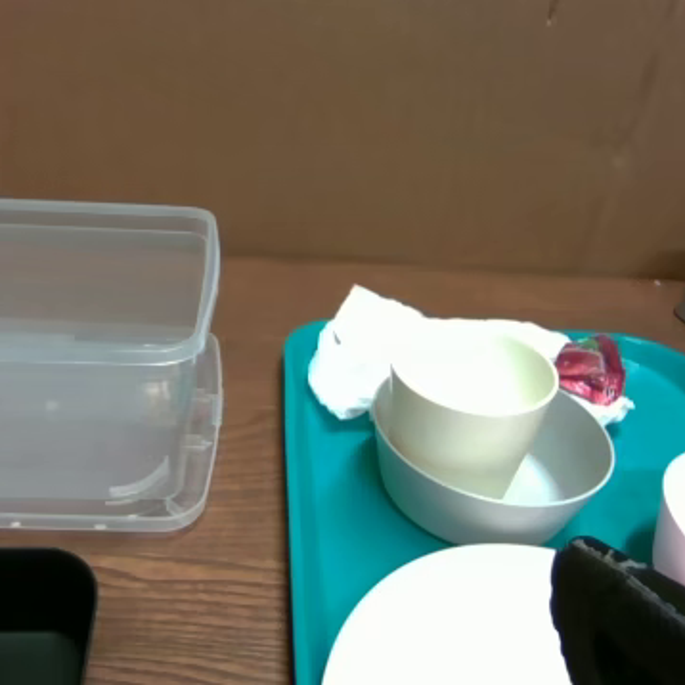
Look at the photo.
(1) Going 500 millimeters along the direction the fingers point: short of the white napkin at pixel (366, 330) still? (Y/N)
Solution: N
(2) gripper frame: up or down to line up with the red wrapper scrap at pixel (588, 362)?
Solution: down
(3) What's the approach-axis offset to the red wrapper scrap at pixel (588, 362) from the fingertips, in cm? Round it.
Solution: roughly 29 centimeters
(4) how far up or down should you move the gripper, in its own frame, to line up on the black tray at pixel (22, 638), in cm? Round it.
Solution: down by 15 centimeters
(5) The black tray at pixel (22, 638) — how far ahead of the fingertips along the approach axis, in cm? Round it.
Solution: roughly 10 centimeters
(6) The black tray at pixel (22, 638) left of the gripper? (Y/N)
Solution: Y
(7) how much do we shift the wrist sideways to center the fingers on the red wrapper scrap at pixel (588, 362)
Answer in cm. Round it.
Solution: right by 21 centimeters
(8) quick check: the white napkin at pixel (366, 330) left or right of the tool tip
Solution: right
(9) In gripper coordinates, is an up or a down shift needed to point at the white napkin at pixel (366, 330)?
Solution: down
